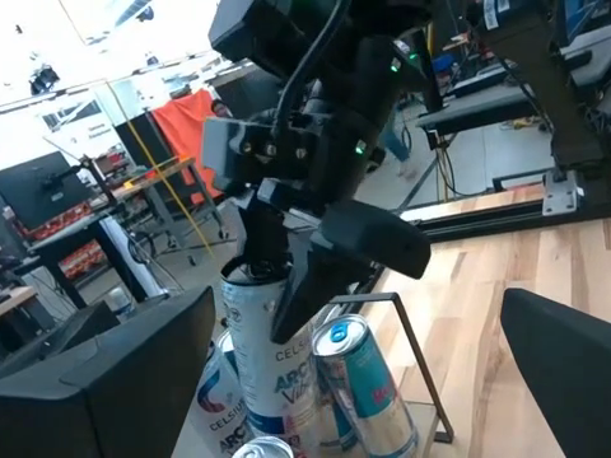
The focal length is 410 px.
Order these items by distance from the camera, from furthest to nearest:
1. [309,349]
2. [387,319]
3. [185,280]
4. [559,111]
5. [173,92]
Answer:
[173,92], [185,280], [387,319], [559,111], [309,349]

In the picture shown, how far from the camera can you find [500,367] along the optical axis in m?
0.46

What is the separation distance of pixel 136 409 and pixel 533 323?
3.27 inches

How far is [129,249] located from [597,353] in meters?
3.75

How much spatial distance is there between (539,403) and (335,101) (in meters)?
0.22

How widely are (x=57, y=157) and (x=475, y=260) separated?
11.057 feet

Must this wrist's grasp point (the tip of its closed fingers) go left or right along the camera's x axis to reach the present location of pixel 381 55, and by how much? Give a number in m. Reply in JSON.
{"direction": "right", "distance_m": 0.035}

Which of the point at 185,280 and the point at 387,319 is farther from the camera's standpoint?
the point at 185,280

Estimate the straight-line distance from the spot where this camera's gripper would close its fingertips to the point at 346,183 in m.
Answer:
0.17

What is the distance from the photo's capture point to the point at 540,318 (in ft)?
0.29

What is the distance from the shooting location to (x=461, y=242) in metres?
0.76

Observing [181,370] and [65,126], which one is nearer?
[181,370]

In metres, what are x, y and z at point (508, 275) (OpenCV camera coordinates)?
(0.307, 0.070, 0.609)

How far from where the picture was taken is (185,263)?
14.500ft

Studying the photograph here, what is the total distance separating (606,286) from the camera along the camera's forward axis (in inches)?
19.71

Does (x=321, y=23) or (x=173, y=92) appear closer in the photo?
(x=321, y=23)

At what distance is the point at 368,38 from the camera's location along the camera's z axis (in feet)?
0.89

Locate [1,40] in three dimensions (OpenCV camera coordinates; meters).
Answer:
(-3.189, -1.988, 4.444)

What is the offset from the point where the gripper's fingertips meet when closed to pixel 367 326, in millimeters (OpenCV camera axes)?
(37, 61, 231)

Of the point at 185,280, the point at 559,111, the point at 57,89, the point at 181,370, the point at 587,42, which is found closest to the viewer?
the point at 181,370

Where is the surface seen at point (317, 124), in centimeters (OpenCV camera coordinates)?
(0.8, -6.7, 26.5)

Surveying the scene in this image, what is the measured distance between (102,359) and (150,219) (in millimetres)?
5181

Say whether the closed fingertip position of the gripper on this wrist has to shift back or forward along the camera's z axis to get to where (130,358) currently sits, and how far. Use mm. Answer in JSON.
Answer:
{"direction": "back", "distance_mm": 40}

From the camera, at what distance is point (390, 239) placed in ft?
0.70

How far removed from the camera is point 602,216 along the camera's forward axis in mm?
630

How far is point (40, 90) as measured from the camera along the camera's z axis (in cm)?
466.2

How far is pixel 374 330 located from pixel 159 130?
15.828 ft
